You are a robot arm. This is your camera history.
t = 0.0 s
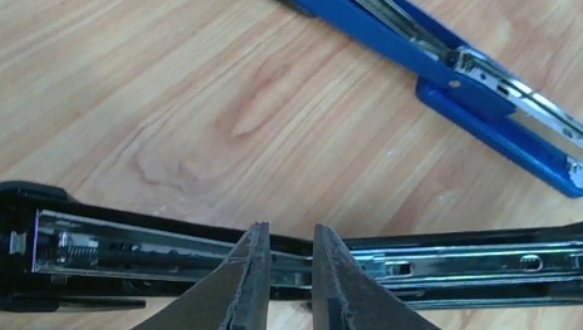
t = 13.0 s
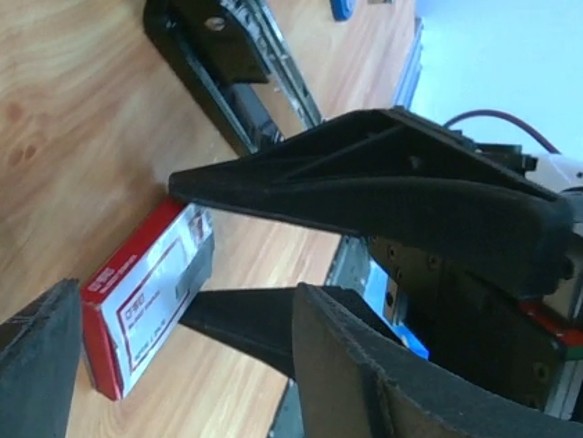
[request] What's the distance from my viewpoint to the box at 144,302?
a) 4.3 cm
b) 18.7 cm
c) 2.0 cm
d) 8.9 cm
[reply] b)
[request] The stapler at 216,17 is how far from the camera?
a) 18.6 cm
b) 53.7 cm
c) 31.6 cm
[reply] a)
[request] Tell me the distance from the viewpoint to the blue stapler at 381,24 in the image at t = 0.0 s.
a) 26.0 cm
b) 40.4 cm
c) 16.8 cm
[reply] a)
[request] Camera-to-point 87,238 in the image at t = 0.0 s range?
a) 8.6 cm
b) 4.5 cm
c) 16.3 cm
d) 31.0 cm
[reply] c)
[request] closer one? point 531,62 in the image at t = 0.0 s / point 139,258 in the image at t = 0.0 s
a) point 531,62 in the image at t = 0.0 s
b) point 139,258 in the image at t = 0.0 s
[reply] b)
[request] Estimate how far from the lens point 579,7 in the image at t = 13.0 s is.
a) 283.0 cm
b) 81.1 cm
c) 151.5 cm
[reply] b)
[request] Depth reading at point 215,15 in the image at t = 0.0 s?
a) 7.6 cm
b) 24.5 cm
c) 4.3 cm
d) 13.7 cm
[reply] b)
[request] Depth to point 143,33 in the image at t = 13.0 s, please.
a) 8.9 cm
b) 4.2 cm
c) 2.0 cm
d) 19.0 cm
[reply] d)
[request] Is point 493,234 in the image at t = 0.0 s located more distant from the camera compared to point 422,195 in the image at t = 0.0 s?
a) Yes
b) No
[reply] b)
